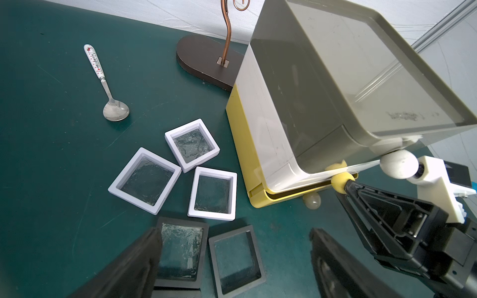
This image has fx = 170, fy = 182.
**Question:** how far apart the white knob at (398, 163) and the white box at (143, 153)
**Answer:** It comes to 31.4 cm.

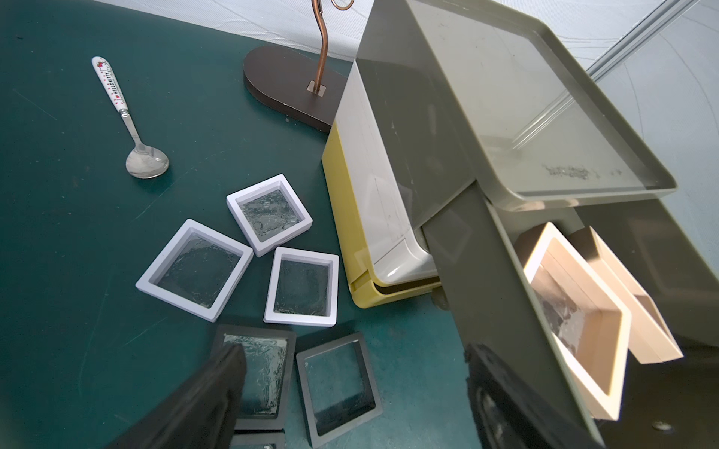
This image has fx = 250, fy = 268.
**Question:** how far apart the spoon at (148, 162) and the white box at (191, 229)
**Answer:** It comes to 8.4 cm.

